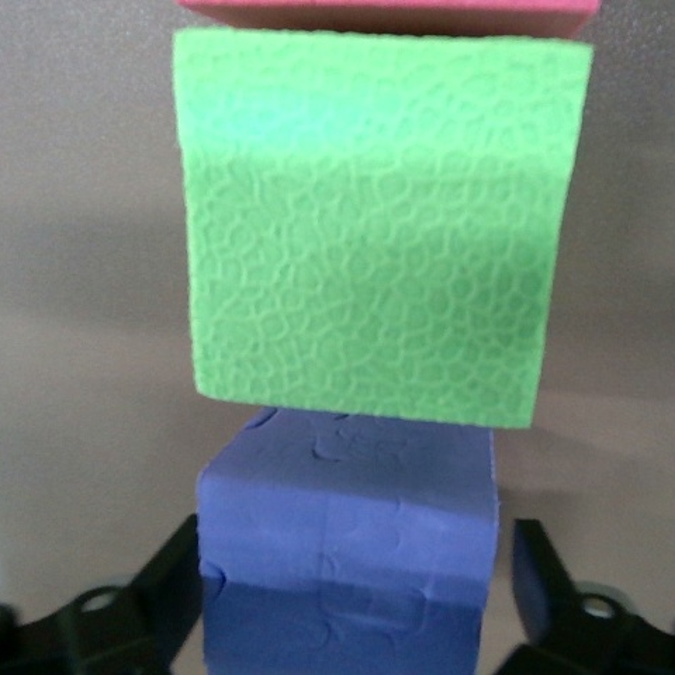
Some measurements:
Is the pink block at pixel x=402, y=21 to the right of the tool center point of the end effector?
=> yes
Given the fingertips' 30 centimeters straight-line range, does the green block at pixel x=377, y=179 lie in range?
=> yes
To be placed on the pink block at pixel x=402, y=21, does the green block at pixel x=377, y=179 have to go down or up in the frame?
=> up
